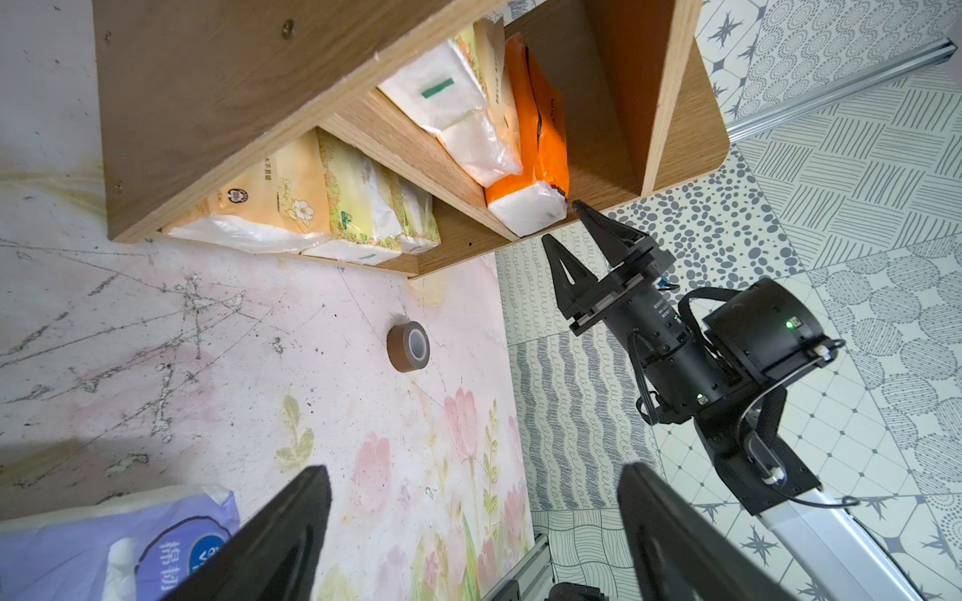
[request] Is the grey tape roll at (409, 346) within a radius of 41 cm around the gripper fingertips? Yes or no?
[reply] Yes
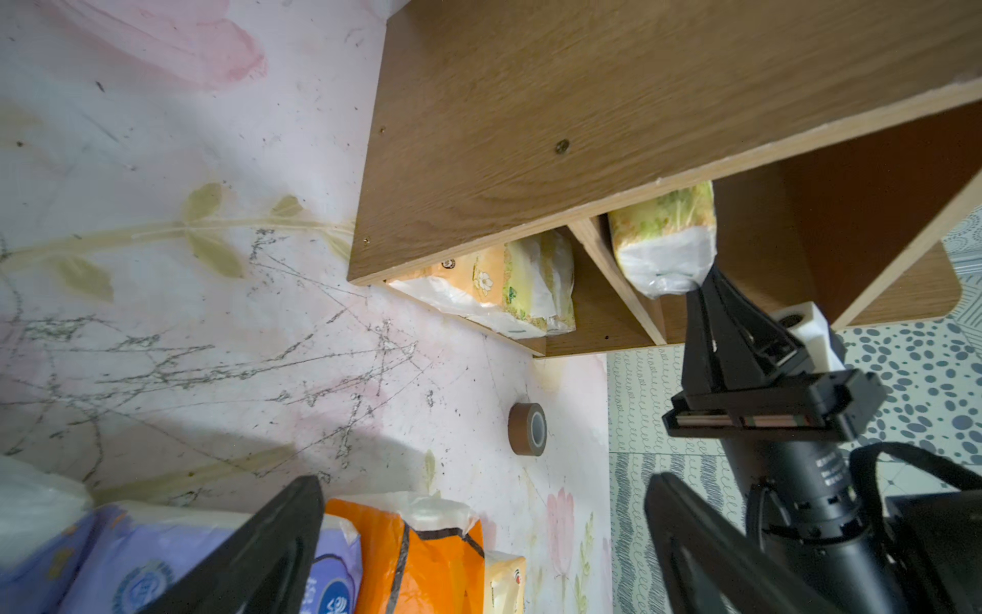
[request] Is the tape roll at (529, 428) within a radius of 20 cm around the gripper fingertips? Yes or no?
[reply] No
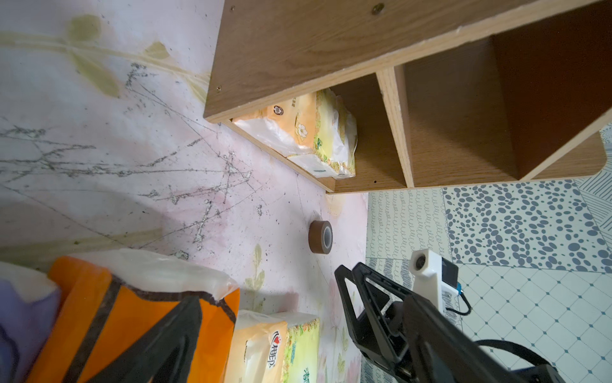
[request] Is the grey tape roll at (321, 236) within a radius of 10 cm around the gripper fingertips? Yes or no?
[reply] No
